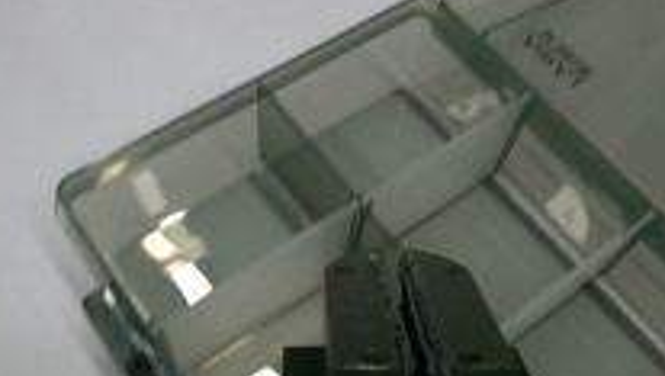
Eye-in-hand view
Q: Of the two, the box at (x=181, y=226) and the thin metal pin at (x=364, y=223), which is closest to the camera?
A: The thin metal pin
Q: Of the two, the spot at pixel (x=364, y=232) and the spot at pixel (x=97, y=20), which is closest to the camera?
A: The spot at pixel (x=364, y=232)
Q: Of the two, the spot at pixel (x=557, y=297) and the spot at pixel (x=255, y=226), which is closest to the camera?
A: The spot at pixel (x=557, y=297)
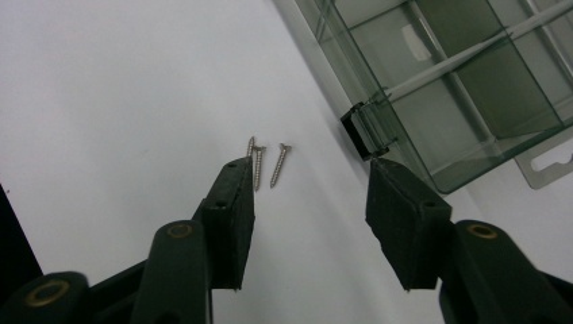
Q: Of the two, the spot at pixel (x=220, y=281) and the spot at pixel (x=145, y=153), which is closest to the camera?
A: The spot at pixel (x=220, y=281)
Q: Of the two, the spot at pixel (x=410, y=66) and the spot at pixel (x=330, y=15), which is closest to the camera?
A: The spot at pixel (x=330, y=15)
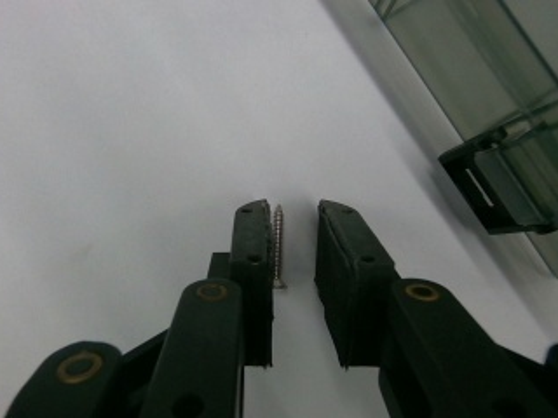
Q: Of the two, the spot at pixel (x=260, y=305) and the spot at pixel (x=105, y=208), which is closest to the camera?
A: The spot at pixel (x=260, y=305)
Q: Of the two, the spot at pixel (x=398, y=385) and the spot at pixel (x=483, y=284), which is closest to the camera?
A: The spot at pixel (x=398, y=385)
